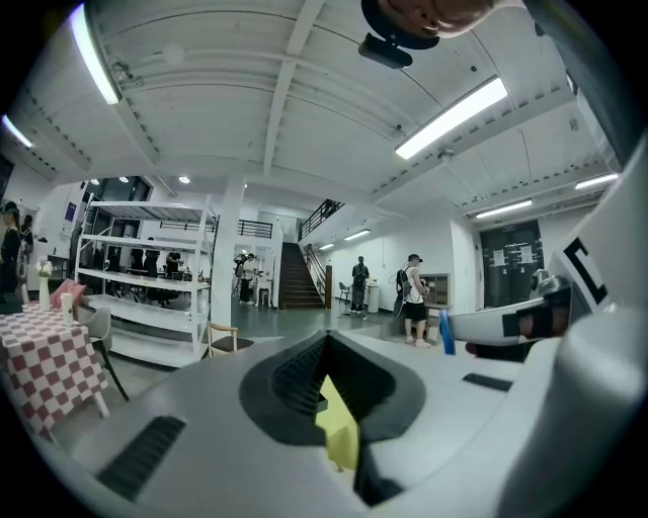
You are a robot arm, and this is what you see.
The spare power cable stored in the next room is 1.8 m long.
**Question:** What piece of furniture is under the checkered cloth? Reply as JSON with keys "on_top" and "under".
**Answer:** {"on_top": "checkered cloth", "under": "table"}

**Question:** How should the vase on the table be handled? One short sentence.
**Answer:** Grip it gently around the body and keep it upright so it doesn't tip.

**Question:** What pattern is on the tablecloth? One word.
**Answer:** Checkered

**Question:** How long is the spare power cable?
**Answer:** The spare power cable is 1.8 m long.

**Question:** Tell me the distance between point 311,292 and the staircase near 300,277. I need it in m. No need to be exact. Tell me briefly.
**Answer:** The distance of point 311,292 from the staircase near 300,277 is about 0.6 metres.

